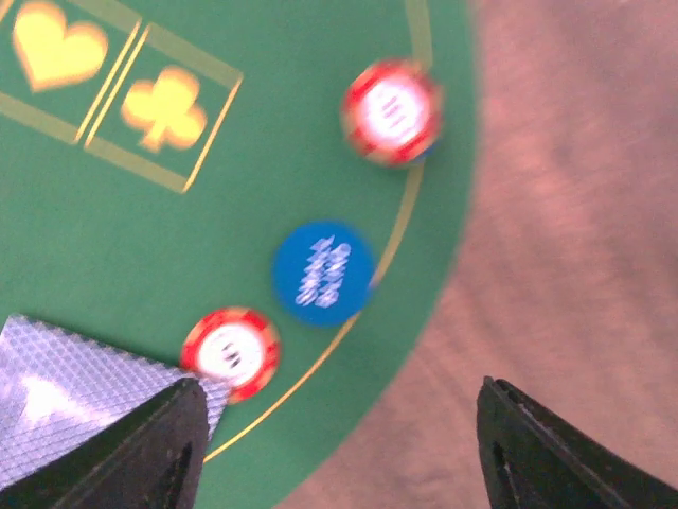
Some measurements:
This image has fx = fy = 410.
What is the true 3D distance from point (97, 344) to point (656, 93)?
0.371m.
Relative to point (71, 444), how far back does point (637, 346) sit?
0.114m.
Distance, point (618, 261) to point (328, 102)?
0.212m.
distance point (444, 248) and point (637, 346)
0.160m.
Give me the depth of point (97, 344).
0.160m.
